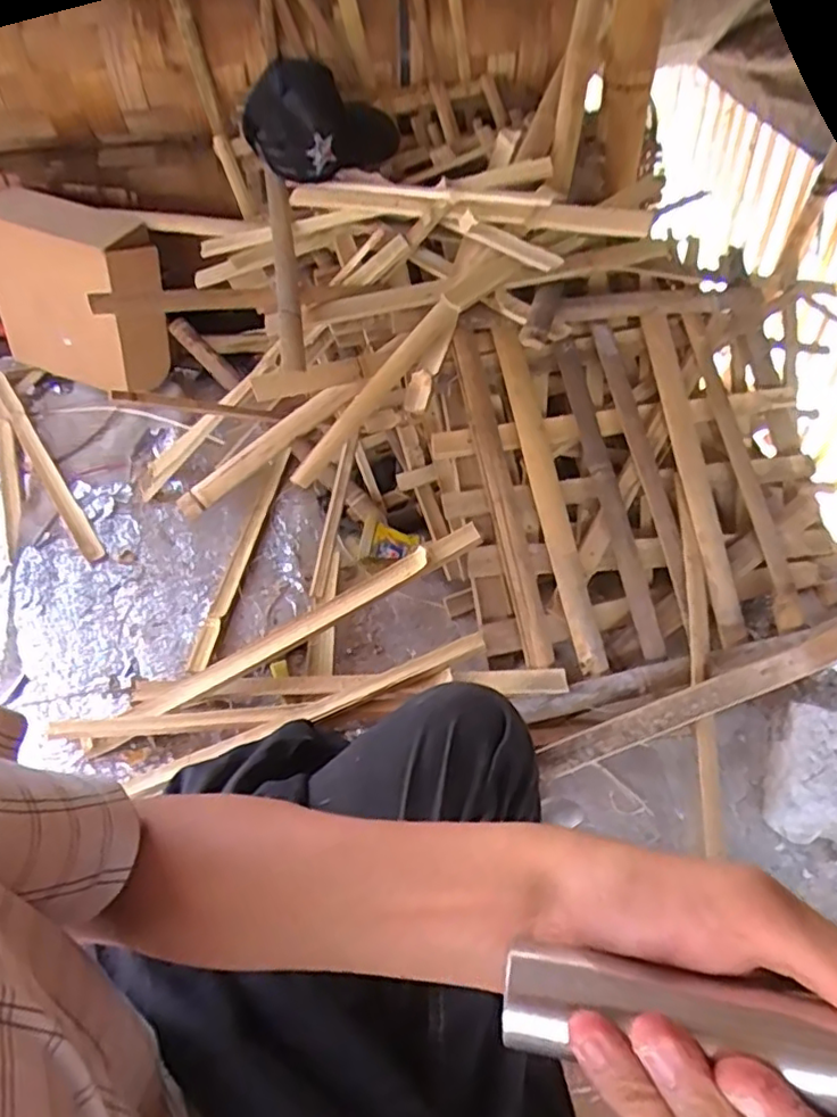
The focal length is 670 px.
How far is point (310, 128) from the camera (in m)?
1.012
